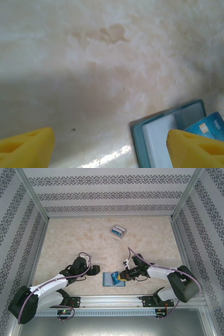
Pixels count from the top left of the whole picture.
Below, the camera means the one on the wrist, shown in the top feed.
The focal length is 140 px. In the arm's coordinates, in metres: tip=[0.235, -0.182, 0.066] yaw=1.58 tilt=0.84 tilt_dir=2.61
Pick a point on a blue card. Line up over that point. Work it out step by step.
Blue card: at (208, 126)
Going straight down, the gripper lands at: (83, 129)
Gap right in the picture ≈ 0.147 m
Gap up in the picture ≈ 0.004 m
Picture right, in the arm's axes = (cos(yaw), sin(yaw)) = (cos(1.58), sin(1.58)) = (-0.009, 1.000)
Picture up, in the arm's axes = (-sin(yaw), cos(yaw)) = (-1.000, -0.009)
Move = gap right · picture right + gap up · picture up = 0.147 · (-0.009, 1.000) + 0.004 · (-1.000, -0.009) = (-0.005, 0.147) m
New position = tip + move = (0.235, -0.182) + (-0.005, 0.147) = (0.230, -0.035) m
Distance to move = √((-0.005)² + 0.147²) = 0.147 m
Lined up already (within 0.02 m)? 0.147 ≥ 0.02, so no
